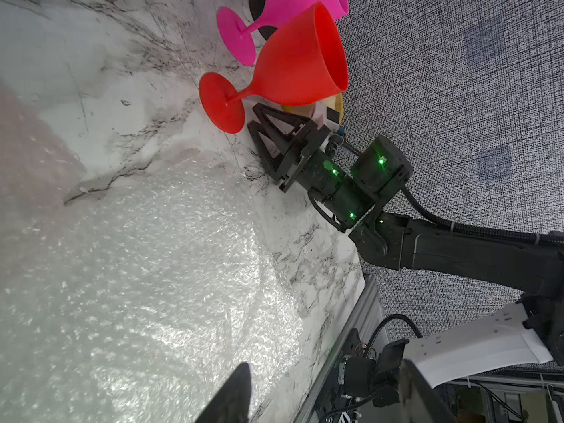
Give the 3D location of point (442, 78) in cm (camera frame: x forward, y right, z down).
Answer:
(54.6, 34.8, -27.0)

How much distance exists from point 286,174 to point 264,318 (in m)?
0.18

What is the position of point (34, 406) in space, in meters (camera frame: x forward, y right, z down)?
(0.189, -0.155, 0.116)

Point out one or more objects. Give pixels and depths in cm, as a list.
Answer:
- bubble wrap (115, 288): 23.7 cm

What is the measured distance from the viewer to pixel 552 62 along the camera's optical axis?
1.459 ft

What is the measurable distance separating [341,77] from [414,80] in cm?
39.3

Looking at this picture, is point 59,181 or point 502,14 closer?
point 59,181

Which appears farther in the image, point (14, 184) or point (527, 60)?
point (527, 60)

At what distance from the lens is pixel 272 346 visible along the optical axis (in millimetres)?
342

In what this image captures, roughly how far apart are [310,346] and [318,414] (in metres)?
0.10

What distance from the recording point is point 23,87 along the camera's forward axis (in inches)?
8.69

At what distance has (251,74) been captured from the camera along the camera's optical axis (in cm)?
43.9

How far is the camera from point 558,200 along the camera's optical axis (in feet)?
1.57

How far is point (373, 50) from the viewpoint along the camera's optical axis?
608 millimetres

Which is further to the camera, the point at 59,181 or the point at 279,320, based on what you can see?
the point at 279,320

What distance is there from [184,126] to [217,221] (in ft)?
0.35

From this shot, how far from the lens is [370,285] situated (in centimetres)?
68.9

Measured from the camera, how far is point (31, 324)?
196 millimetres
